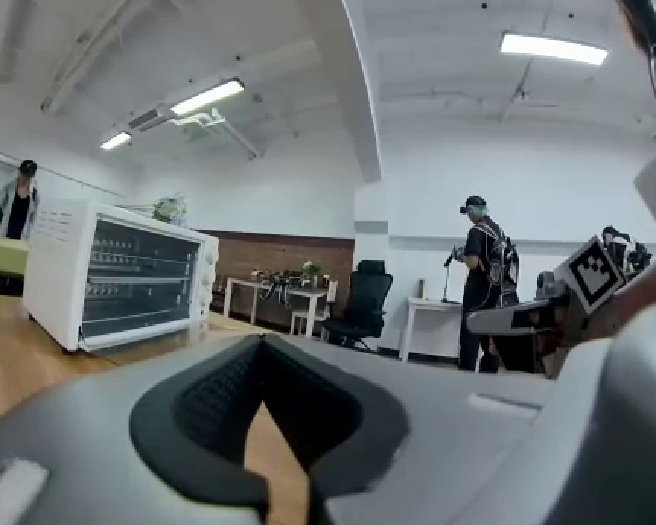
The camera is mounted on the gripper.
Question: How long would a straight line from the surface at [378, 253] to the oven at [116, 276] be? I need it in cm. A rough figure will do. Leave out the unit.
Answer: 280

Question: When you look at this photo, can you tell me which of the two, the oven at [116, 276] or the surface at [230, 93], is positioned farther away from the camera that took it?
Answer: surface at [230, 93]

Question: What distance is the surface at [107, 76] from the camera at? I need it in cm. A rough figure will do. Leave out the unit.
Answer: 170

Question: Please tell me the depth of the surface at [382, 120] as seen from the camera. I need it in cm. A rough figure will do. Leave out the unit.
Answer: 305

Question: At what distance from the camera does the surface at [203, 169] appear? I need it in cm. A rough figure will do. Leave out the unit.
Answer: 385

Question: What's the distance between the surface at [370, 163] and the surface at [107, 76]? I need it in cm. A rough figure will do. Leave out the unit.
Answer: 418

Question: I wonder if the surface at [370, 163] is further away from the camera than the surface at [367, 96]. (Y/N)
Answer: Y

